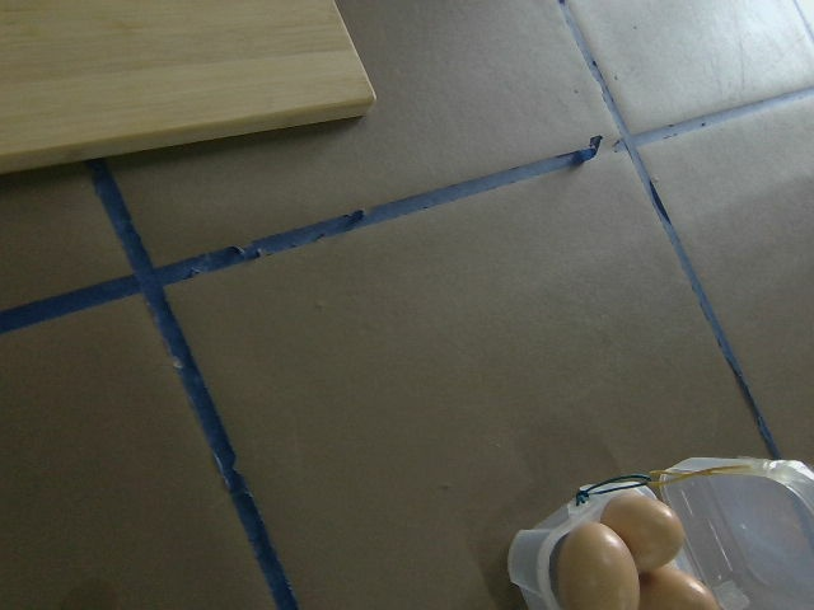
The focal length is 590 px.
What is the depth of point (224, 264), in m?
0.318
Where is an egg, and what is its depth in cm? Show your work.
Location: (649, 526)
Edge pixels: (624, 542), (670, 507)
Size in pixels = √((670 − 624)² + (542 − 507)²) = 58 px
Actual size ≈ 3.4 cm
Distance from the camera = focal length × actual size / size in pixels = 590 × 3.4 / 58 = 34.6 cm
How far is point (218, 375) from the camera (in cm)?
30.3
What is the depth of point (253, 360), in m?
0.313
